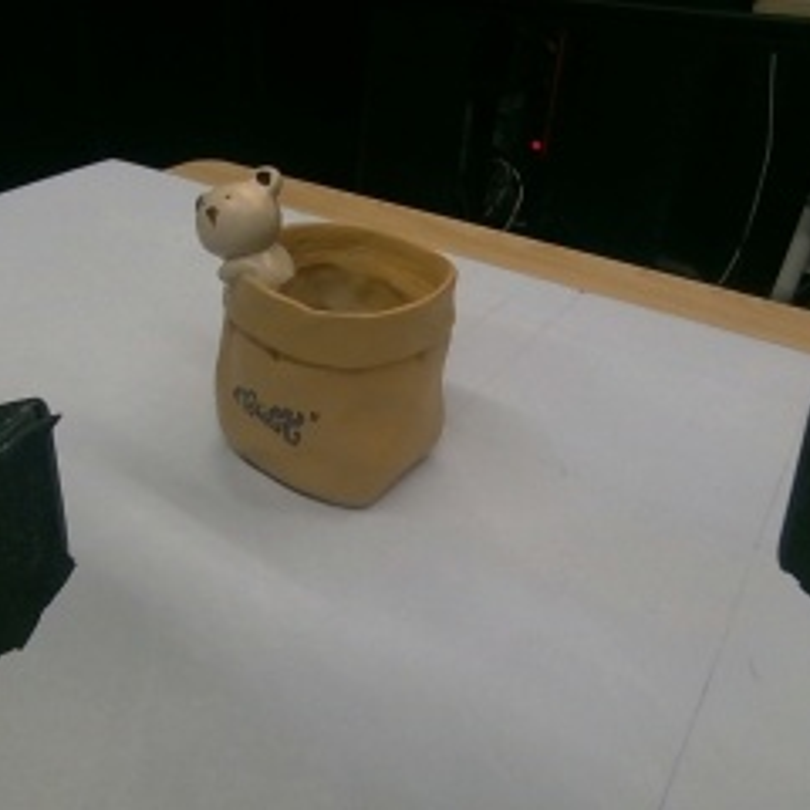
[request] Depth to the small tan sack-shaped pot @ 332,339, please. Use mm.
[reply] It's roughly 219 mm from the lens.
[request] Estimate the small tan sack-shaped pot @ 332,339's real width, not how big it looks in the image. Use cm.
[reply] Around 7.5 cm across.
